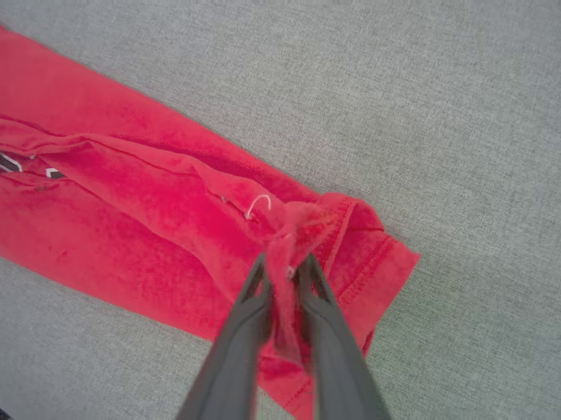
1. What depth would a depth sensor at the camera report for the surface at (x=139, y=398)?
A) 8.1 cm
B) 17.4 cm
B) 17.4 cm
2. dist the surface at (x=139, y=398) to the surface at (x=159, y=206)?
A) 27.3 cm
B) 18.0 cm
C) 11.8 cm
C) 11.8 cm
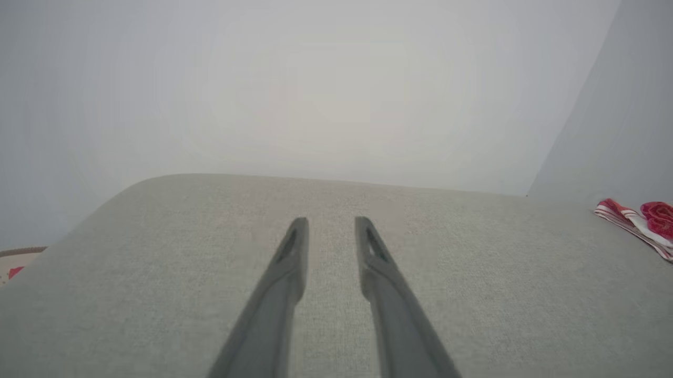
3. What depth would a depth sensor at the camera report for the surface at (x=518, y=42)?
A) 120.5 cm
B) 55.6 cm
B) 55.6 cm
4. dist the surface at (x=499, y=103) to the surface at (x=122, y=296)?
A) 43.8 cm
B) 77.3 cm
B) 77.3 cm
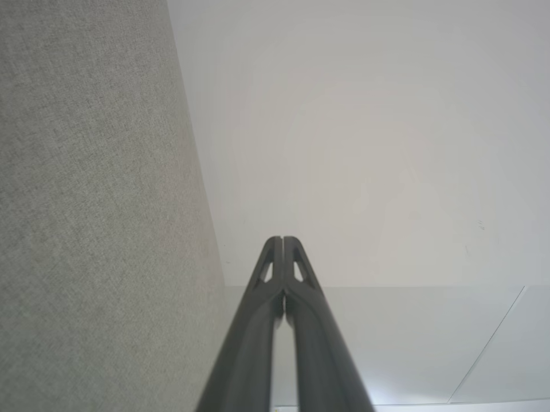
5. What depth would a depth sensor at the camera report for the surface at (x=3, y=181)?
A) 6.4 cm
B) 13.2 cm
B) 13.2 cm
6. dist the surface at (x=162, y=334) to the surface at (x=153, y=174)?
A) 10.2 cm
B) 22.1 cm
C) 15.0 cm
C) 15.0 cm
